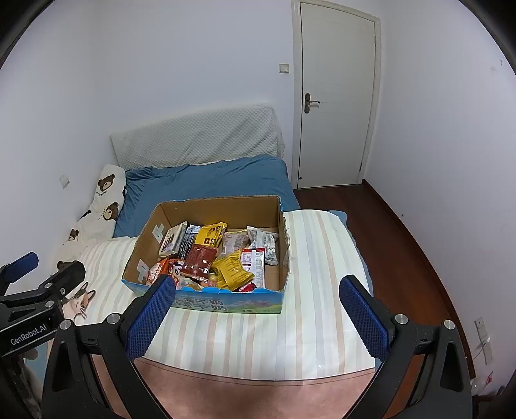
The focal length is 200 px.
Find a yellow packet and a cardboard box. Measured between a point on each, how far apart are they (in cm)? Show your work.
Yellow packet: at (210, 234), depth: about 47.2 cm
Cardboard box: at (239, 211), depth: about 48.8 cm
Gap in the image plane: about 8.9 cm
Depth gap = 48.8 - 47.2 = 1.6 cm
Distance = sqrt(gap in the image plane^2 + depth gap^2) = sqrt(8.9^2 + 1.6^2) = 9.0 cm
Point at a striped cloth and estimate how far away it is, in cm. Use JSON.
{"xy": [310, 341], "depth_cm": 31.0}
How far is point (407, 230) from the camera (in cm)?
135.9
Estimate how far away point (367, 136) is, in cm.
159.0
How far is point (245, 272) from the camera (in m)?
0.371
